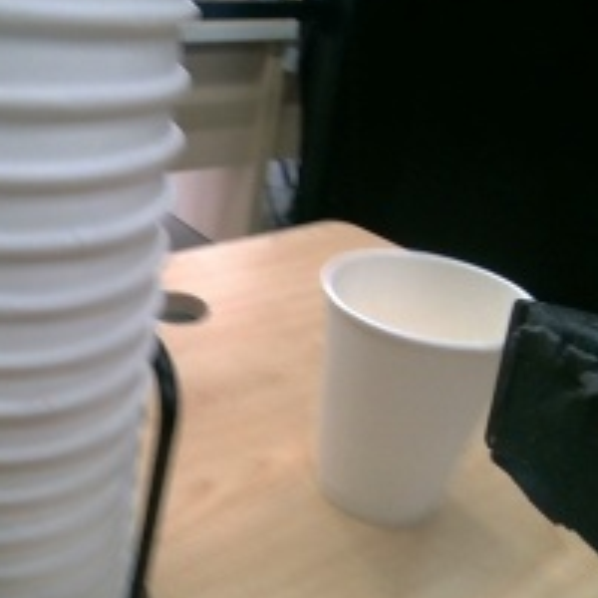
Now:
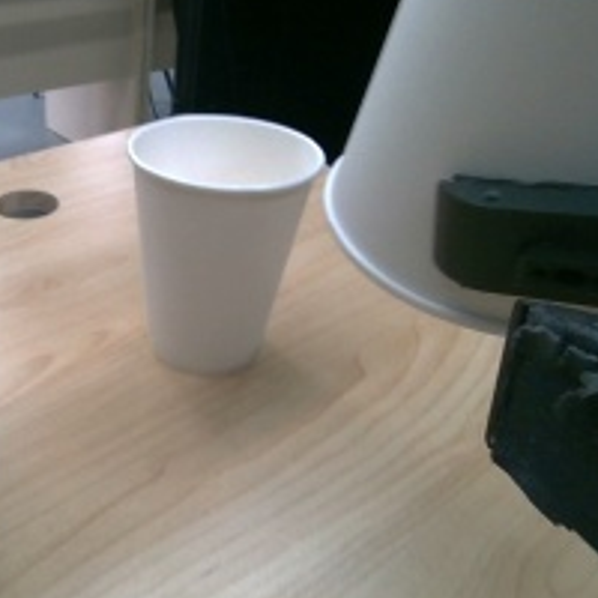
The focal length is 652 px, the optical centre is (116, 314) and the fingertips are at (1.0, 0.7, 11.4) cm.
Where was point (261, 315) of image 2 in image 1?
[444, 468]
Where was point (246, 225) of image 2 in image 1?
[439, 378]
